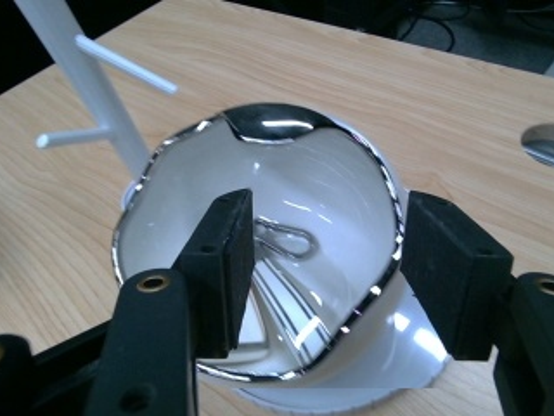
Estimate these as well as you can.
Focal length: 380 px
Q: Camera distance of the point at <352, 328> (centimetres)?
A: About 13.1 centimetres.
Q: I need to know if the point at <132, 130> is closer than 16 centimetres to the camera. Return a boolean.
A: False
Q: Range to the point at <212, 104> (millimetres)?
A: That's 378 millimetres.
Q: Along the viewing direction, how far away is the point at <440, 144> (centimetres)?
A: 29.3 centimetres.
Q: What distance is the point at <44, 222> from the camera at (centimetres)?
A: 31.7 centimetres or so.
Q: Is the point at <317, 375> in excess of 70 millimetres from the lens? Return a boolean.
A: True
